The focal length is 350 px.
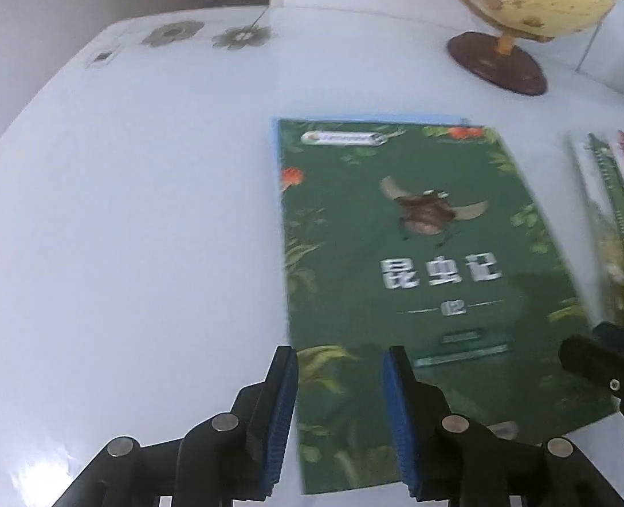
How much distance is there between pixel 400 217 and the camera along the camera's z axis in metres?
0.19

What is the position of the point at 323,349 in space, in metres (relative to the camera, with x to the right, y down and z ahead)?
(0.005, 0.043, 0.153)

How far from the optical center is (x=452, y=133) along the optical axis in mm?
236

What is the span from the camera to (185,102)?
11.35 inches

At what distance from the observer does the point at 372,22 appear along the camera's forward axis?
0.40 metres

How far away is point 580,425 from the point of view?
12.2 cm

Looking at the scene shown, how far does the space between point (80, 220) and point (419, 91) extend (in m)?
0.32

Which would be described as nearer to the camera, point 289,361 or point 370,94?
point 289,361

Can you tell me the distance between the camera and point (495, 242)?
184mm

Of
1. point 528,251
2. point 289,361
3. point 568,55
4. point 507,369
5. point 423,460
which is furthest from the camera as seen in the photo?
point 568,55

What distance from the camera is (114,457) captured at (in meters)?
0.06

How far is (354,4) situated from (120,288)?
1.539 feet

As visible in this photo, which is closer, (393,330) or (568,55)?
(393,330)

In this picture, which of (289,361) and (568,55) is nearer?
(289,361)

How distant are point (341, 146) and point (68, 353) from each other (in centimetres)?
21.6

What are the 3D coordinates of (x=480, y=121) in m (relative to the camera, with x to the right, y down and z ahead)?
(0.155, -0.126, 0.286)

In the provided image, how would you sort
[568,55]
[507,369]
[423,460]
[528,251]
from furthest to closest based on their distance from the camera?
[568,55] > [528,251] > [507,369] > [423,460]

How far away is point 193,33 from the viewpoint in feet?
1.24

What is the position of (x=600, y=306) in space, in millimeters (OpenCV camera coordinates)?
(206, 36, 187)

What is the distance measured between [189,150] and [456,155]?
197 millimetres

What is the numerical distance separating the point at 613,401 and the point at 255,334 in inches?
7.93

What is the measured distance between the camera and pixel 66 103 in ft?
1.00

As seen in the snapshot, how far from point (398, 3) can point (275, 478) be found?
539 millimetres
